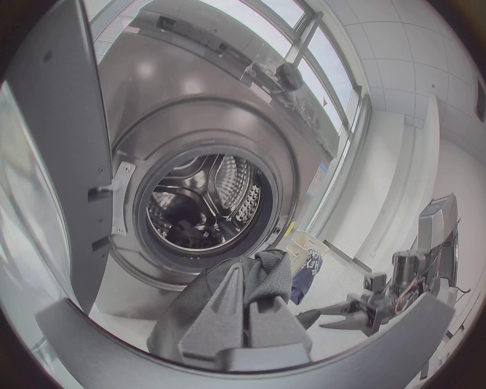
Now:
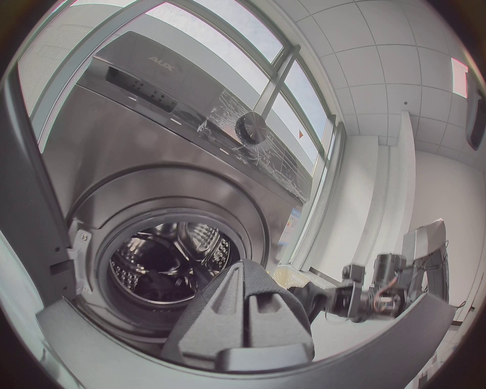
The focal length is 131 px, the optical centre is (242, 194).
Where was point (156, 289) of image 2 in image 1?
[187, 237]
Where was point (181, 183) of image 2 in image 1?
[226, 117]
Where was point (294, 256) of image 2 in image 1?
[311, 225]
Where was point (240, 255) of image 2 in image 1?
[273, 198]
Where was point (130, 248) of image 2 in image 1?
[159, 204]
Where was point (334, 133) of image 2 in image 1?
[359, 105]
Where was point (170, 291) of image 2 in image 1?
[200, 240]
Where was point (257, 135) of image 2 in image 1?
[295, 82]
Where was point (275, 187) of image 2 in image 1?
[308, 135]
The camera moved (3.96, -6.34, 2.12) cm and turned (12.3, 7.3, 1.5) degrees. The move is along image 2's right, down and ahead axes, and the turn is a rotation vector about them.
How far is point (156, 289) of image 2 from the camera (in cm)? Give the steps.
In image 1: (187, 237)
Lens distortion: too large to triangulate
Depth ≈ 27.5 cm
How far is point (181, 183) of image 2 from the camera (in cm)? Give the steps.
In image 1: (226, 117)
Lens distortion: too large to triangulate
Depth ≈ 19.1 cm
